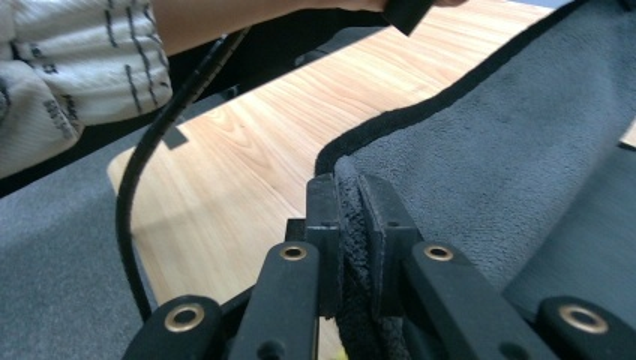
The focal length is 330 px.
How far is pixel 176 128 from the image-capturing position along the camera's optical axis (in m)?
0.368

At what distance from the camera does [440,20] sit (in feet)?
1.579

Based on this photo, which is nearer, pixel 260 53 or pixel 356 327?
pixel 356 327

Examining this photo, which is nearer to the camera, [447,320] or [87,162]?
[447,320]

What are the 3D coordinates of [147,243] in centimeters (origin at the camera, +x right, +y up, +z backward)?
(-13.5, -5.1, -25.9)

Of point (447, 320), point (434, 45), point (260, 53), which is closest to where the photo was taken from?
point (447, 320)

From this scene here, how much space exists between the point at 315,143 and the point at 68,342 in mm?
948

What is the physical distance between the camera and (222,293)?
22.0 centimetres

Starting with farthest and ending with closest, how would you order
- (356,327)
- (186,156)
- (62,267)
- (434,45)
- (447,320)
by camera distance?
1. (62,267)
2. (434,45)
3. (186,156)
4. (356,327)
5. (447,320)

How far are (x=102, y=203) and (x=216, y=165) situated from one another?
3.700ft

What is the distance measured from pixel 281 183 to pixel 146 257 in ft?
0.395

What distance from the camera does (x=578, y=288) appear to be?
191 mm

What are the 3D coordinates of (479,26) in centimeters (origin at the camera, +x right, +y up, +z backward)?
(22.6, 21.4, -45.1)

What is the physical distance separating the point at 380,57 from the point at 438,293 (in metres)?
0.413

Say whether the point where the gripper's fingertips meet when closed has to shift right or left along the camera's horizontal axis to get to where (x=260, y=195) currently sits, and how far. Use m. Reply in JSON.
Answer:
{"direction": "left", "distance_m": 0.057}

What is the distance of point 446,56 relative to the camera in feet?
1.324

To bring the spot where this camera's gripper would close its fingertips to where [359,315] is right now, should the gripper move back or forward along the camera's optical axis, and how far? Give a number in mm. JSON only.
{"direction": "back", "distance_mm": 28}

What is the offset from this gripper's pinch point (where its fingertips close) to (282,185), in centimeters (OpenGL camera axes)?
(-3.9, 0.2, -17.2)

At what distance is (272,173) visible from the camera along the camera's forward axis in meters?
0.296

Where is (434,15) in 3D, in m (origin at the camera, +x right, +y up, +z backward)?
(0.179, 0.250, -0.495)

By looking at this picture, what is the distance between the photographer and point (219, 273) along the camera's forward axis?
23.1cm

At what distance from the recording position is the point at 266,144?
32.7 centimetres

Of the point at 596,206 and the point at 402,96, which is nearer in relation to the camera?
the point at 596,206

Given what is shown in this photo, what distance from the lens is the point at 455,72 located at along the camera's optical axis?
0.375 meters

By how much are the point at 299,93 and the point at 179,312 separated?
35.3 cm

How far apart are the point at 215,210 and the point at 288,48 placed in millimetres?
1259

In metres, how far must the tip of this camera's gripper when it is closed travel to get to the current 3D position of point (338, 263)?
0.037
